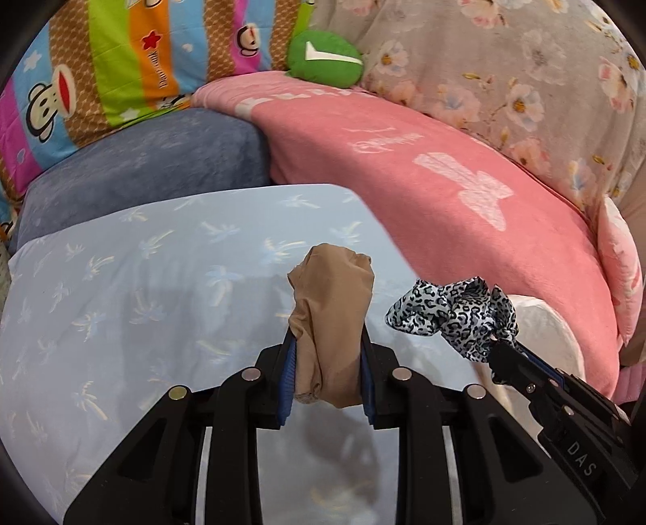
the surface at [282, 288] range from camera (millimeters) = 250
more distant: the surface at [249, 355] or the surface at [309, 439] = surface at [249, 355]
the surface at [260, 325] to the blue sheet at [161, 307] dist (millimeters) = 106
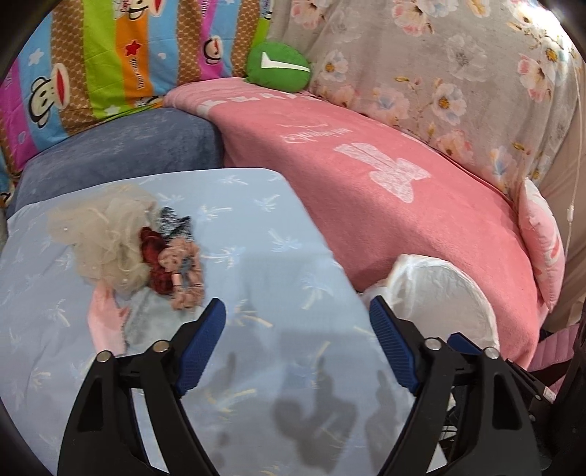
the pink blanket at [385, 190] range from camera (millimeters) = 404
the pale blue desk at [278, 227] to the pink blanket at [385, 190] dist (millimeters) = 223
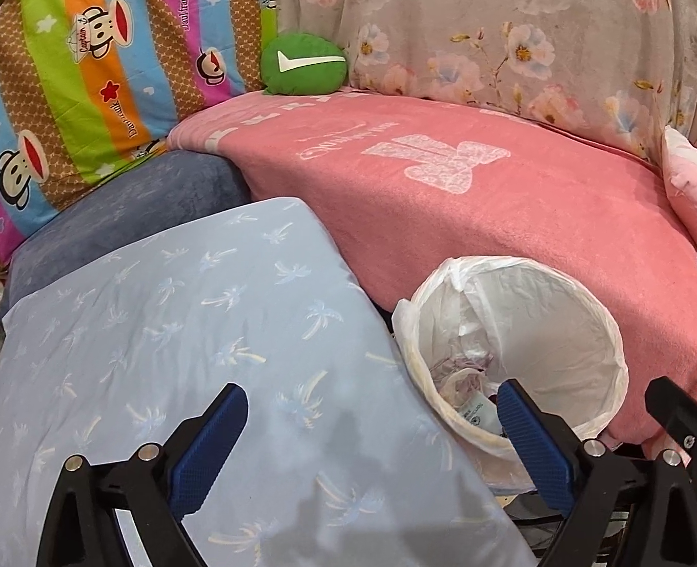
the surface at [368, 183] range from camera (millimeters) = 469
the light blue cloth at [186, 369] to the surface at [257, 146] dist (millimeters) = 536
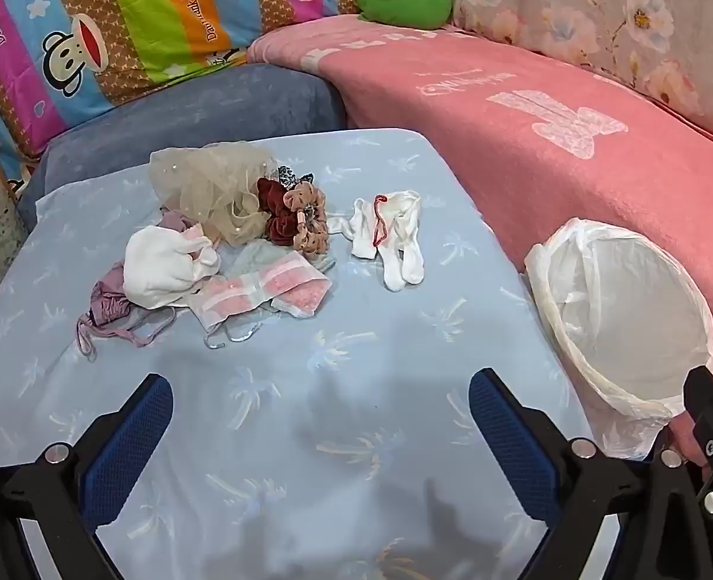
the small brown scrunchies at [307, 195] range from camera (millimeters) = 340
the white cloth wad at [163, 267] to the small brown scrunchies at [307, 195] dist (millimeters) = 152
